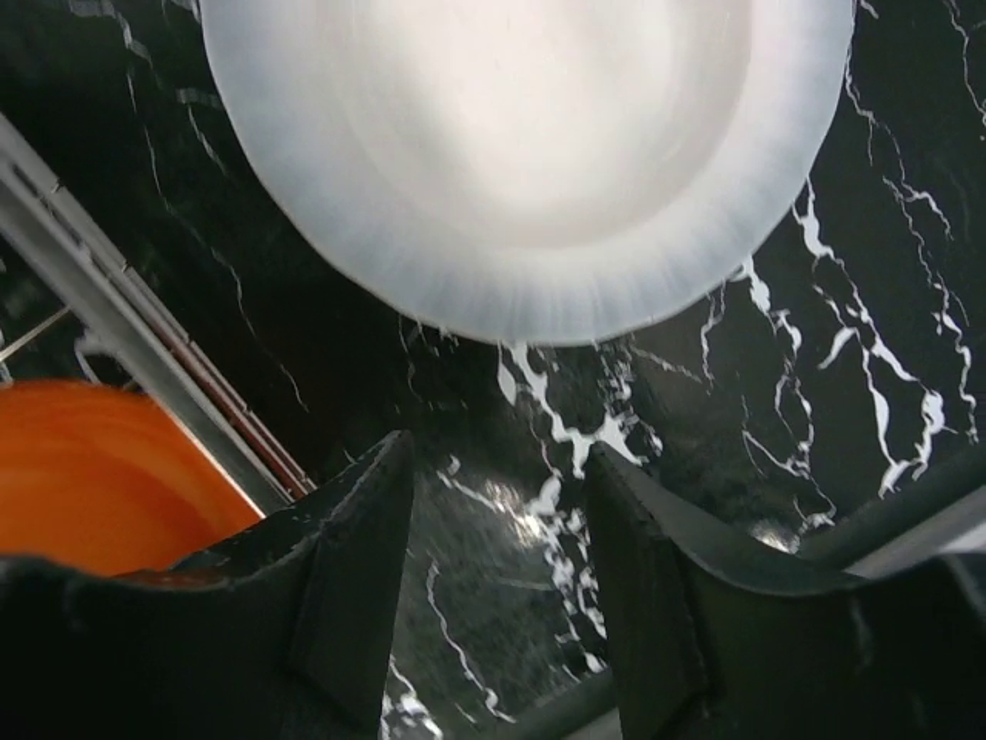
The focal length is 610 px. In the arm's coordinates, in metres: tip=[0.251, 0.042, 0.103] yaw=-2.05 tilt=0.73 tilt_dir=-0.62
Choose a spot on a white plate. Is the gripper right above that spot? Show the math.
White plate: at (532, 170)
Where the gripper would land: (464, 388)
Error right in the picture ≈ 0.026 m
Error up in the picture ≈ 0.083 m
Picture right, in the arm's axes = (cos(yaw), sin(yaw)) = (cos(-2.05), sin(-2.05)) = (-0.461, -0.887)
Picture up, in the arm's axes = (-sin(yaw), cos(yaw)) = (0.887, -0.461)
Move = error right × picture right + error up × picture up = 0.026 × (-0.461, -0.887) + 0.083 × (0.887, -0.461) = (0.062, -0.061) m
Target = tip + move = (0.251, 0.042) + (0.062, -0.061) = (0.313, -0.019) m
Length of the move = √(0.062² + (-0.061)²) = 0.087 m
Lined up (within 0.02 m)? 0.087 ≥ 0.02, so no
